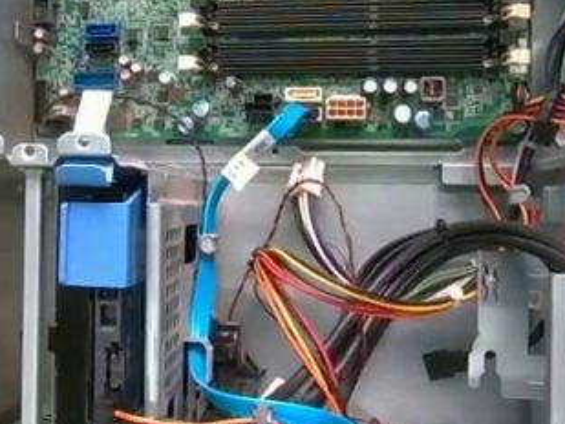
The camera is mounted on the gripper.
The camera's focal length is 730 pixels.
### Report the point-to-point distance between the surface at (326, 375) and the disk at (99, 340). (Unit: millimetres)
107 mm

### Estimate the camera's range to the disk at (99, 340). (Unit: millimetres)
223 mm

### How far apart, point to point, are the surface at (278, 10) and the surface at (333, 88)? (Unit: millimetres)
46 mm

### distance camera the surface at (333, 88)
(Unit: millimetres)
349 mm

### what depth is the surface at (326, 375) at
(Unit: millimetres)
296 mm

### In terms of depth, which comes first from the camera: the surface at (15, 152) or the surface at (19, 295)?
The surface at (15, 152)

